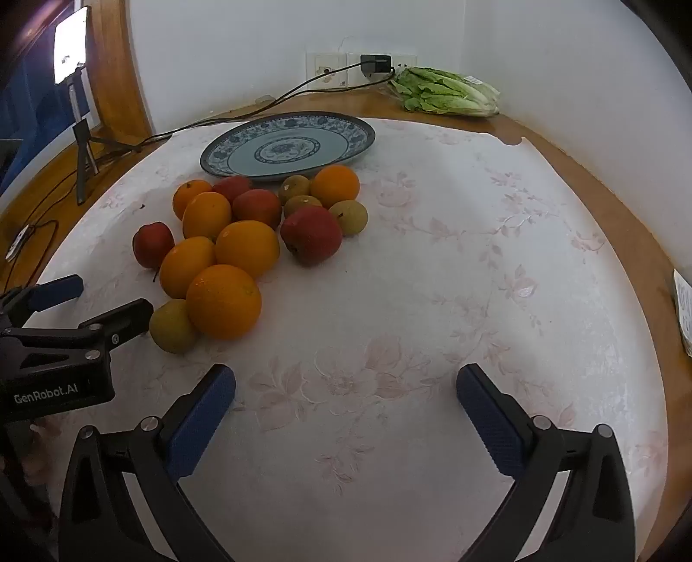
Tell me the distance between the blue patterned plate at x=290, y=145 and the round bench at x=433, y=268.
(1) 897mm (2) 199mm (3) 423mm
2
Checking: how far is point x=387, y=368 from point x=438, y=145?
(1) 119mm (2) 25mm (3) 262mm (4) 54mm
3
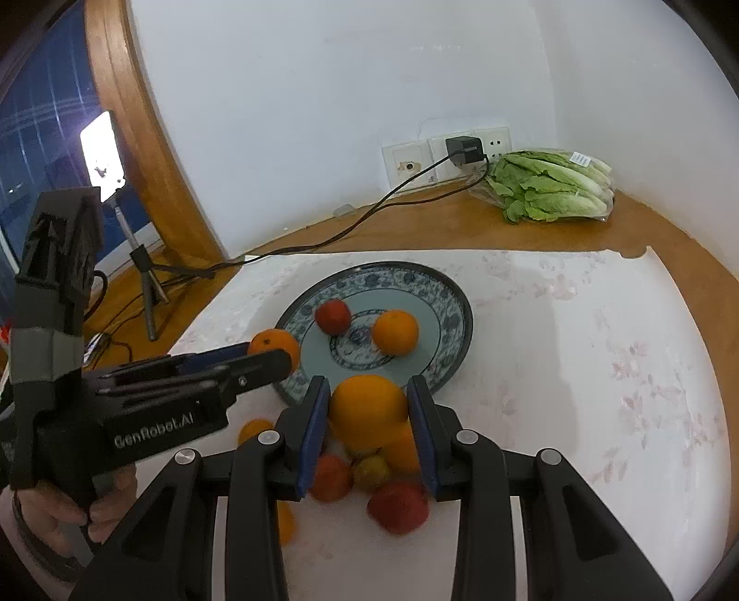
Tell me the distance between the red apple at x=398, y=506 and the black charger at x=464, y=150.
(1) 656mm (2) 941mm (3) 458mm
3
Checking: how far is point x=606, y=309 from point x=455, y=420?
(1) 1057mm (2) 617mm (3) 210mm (4) 360mm
3
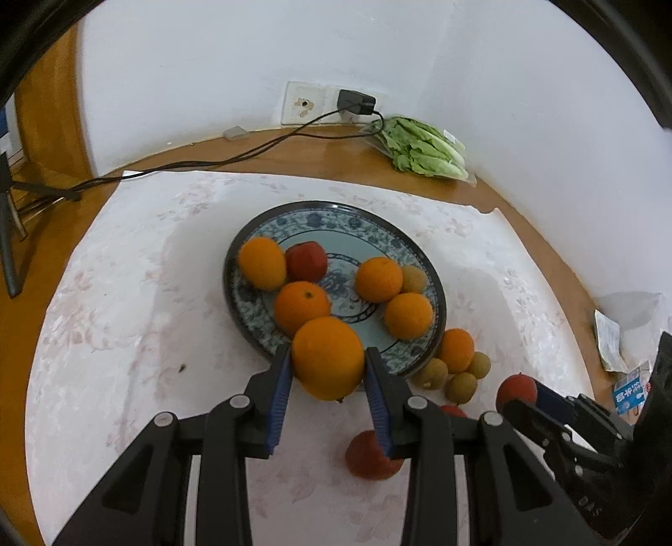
Tell me the distance between the plate at x=336, y=214 and the orange at x=328, y=363.
(1) 87mm (2) 44mm (3) 348mm (4) 174mm
4
Checking: how far is point x=522, y=339 from point x=185, y=117?
(1) 812mm (2) 528mm (3) 1249mm (4) 343mm
2
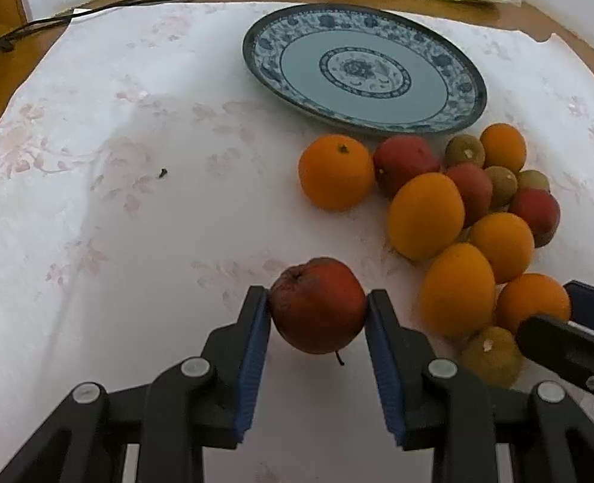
Tell me the distance between the red apple at x=318, y=303 and point x=53, y=135.
(1) 421mm (2) 91mm (3) 196mm
3
Checking: how far is point x=249, y=250 from point x=210, y=66?
(1) 320mm (2) 152mm
2
